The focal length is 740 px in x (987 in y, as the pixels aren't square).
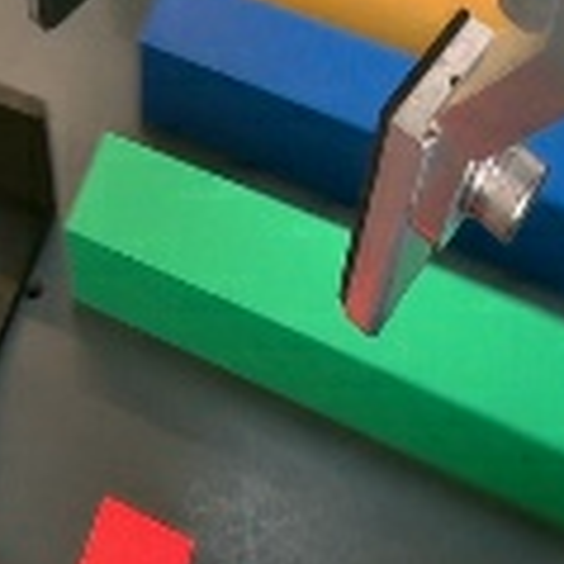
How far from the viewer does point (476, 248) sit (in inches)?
12.53

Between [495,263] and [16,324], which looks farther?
[495,263]

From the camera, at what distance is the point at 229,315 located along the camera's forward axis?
0.26 meters

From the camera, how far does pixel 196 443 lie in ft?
0.88

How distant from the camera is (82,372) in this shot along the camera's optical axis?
0.27 m

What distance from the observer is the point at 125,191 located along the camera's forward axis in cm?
26.4

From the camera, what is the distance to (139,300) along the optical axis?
0.27 meters

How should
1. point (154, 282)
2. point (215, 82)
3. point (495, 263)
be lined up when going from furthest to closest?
point (495, 263), point (215, 82), point (154, 282)

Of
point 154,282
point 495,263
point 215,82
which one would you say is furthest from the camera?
point 495,263

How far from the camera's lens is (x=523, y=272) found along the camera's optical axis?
1.047 feet

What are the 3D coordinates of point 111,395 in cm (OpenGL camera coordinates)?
(-6.4, -3.2, -27.0)

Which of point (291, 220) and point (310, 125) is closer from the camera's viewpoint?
point (291, 220)

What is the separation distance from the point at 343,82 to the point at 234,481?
0.411 feet

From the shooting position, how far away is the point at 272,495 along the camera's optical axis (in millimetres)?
265

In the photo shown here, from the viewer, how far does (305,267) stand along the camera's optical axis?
263mm

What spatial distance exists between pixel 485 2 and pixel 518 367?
133 millimetres

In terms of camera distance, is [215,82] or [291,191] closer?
[215,82]

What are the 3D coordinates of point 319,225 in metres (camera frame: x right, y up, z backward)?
(0.013, 0.015, -0.271)

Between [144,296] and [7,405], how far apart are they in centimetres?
5.9

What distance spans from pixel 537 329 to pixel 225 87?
5.28 inches

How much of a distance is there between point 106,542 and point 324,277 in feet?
0.33

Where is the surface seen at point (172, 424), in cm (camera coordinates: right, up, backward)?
(-4.0, -3.9, -26.9)

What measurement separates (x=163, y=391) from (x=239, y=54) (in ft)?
0.35
